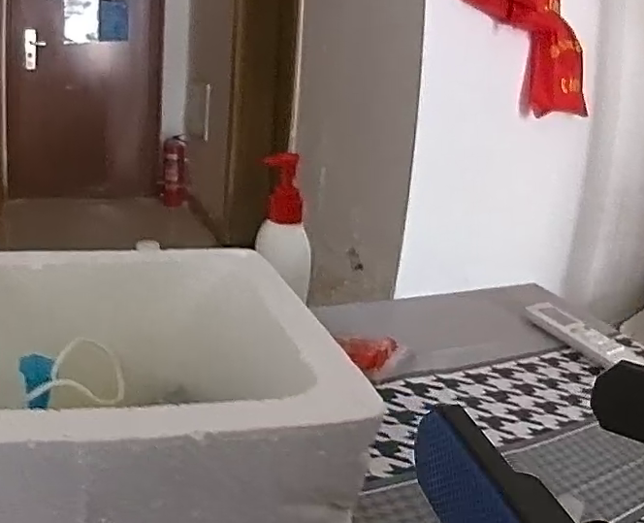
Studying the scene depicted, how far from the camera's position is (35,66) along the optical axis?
3285mm

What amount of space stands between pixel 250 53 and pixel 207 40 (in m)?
0.649

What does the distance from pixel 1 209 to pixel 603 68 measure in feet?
10.650

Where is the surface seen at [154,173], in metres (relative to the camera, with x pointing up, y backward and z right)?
(0.592, -3.852, -1.109)

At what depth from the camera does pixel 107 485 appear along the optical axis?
169 millimetres

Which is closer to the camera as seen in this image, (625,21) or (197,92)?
(625,21)

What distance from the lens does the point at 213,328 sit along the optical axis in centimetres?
32.8

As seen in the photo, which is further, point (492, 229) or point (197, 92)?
point (197, 92)

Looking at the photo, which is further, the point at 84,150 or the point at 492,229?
the point at 84,150

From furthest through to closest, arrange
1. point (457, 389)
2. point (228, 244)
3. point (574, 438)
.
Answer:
point (228, 244)
point (457, 389)
point (574, 438)

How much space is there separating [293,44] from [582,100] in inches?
44.34

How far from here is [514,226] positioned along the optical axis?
178.5 centimetres

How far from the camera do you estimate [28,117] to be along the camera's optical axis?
11.058 feet

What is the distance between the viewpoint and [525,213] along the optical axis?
178.7 centimetres

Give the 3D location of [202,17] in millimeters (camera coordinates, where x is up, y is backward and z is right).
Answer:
(1460, -3321, -667)

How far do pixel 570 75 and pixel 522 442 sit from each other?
1.419 m

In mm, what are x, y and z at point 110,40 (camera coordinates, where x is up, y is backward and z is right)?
(1416, -3434, -1297)

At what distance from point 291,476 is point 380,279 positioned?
154.6 cm

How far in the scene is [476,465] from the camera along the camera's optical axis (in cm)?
9.6

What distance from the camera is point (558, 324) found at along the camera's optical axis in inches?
26.02

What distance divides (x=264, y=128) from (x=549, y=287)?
159.6 cm

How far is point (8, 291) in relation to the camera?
0.929 feet

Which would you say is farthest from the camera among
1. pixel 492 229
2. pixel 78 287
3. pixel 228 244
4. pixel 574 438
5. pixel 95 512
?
pixel 228 244
